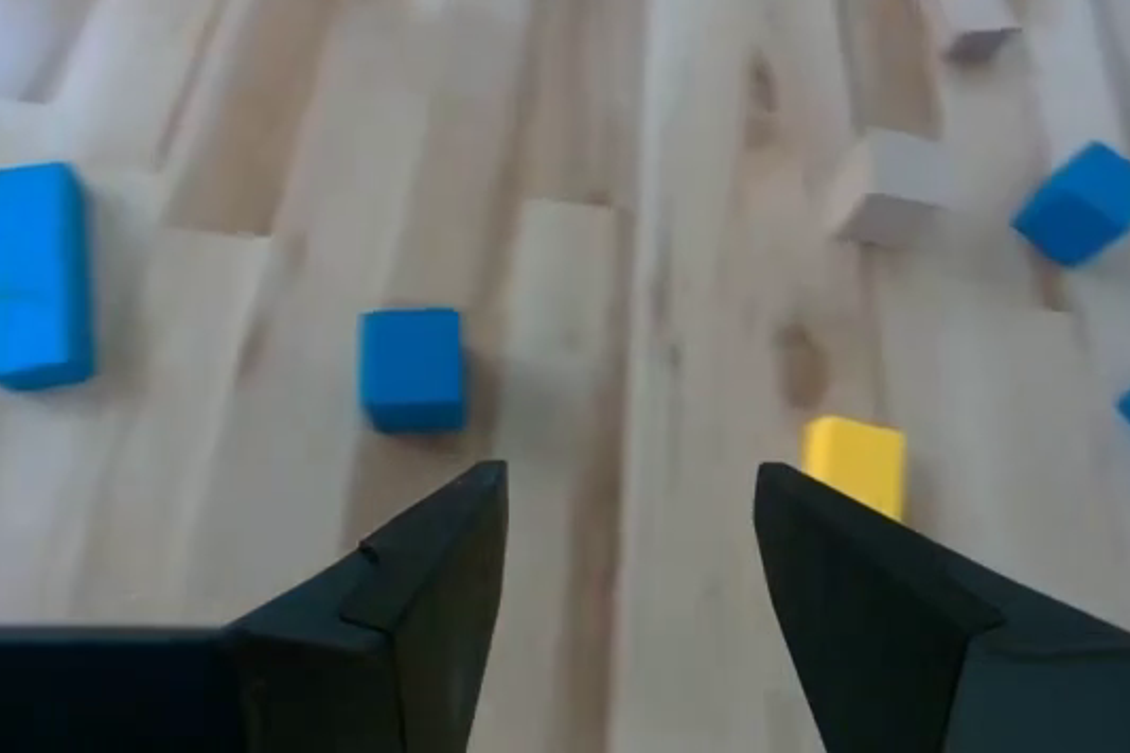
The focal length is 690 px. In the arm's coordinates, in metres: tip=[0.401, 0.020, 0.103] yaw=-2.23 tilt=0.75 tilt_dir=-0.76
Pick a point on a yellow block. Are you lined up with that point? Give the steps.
Yellow block: at (853, 448)
Going straight down, the gripper lands at: (580, 579)
Error right in the image ~ 0.090 m
Error up in the image ~ 0.041 m
Image right, in the arm's axes = (cos(yaw), sin(yaw)) = (cos(-2.23), sin(-2.23)) = (-0.612, -0.790)
Image up, in the arm's axes = (-sin(yaw), cos(yaw)) = (0.790, -0.612)
Move = error right * image right + error up * image up = 0.090 * (-0.612, -0.790) + 0.041 * (0.790, -0.612) = (-0.023, -0.096) m
Goal = tip + move = (0.401, 0.020) + (-0.023, -0.096) = (0.378, -0.076) m
Length of the move = sqrt((-0.023)**2 + (-0.096)**2) = 0.099 m
Lined up (within 0.02 m)? 0.099 >= 0.02, so no
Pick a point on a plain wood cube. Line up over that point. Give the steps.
Plain wood cube: at (889, 187)
Going straight down, the gripper lands at: (580, 579)
Error right in the image ~ 0.110 m
Error up in the image ~ 0.133 m
Image right, in the arm's axes = (cos(yaw), sin(yaw)) = (cos(-2.23), sin(-2.23)) = (-0.612, -0.790)
Image up, in the arm's axes = (-sin(yaw), cos(yaw)) = (0.790, -0.612)
Move = error right * image right + error up * image up = 0.110 * (-0.612, -0.790) + 0.133 * (0.790, -0.612) = (0.038, -0.168) m
Goal = tip + move = (0.401, 0.020) + (0.038, -0.168) = (0.439, -0.148) m
Length of the move = sqrt(0.038**2 + (-0.168)**2) = 0.172 m
Lined up before the move (within 0.02 m)? 0.172 >= 0.02, so no
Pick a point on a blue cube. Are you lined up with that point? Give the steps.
Blue cube: at (1088, 204)
Going straight down, the gripper lands at: (580, 579)
Error right in the image ~ 0.191 m
Error up in the image ~ 0.134 m
Image right, in the arm's axes = (cos(yaw), sin(yaw)) = (cos(-2.23), sin(-2.23)) = (-0.612, -0.790)
Image up, in the arm's axes = (-sin(yaw), cos(yaw)) = (0.790, -0.612)
Move = error right * image right + error up * image up = 0.191 * (-0.612, -0.790) + 0.134 * (0.790, -0.612) = (-0.011, -0.233) m
Goal = tip + move = (0.401, 0.020) + (-0.011, -0.233) = (0.390, -0.213) m
Length of the move = sqrt((-0.011)**2 + (-0.233)**2) = 0.233 m
Lined up (within 0.02 m)? 0.233 >= 0.02, so no
